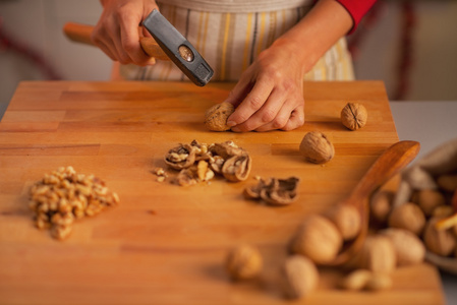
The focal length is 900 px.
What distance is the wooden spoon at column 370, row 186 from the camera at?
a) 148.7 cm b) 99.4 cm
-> b)
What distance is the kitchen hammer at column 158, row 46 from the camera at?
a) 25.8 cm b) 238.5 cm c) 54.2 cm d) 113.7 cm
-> d)
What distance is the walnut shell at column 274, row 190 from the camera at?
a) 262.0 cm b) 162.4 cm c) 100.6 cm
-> c)
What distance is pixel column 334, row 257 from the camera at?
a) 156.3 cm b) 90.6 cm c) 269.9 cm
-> b)
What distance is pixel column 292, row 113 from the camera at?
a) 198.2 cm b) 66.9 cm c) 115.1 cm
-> c)
